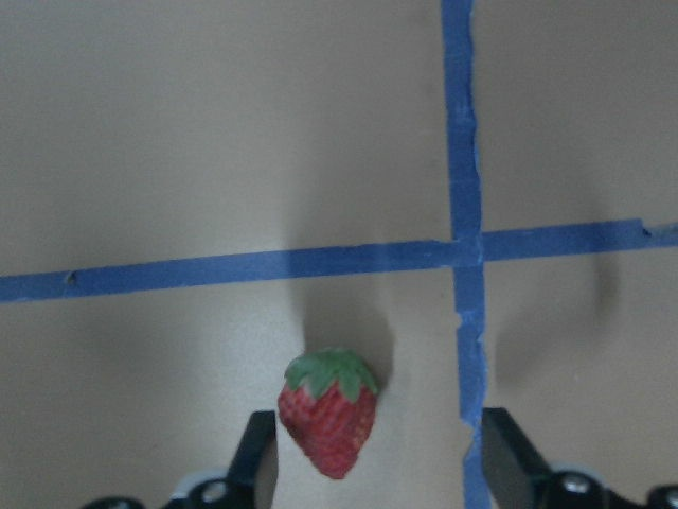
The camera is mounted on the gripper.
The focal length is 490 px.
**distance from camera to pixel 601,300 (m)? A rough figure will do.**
0.16 meters

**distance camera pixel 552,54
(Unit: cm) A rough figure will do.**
15 centimeters

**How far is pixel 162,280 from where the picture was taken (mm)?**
171 millimeters

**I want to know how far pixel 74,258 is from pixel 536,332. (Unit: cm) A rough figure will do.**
16 centimeters

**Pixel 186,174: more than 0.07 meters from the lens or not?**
yep

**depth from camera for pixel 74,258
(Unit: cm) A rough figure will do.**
17 centimeters

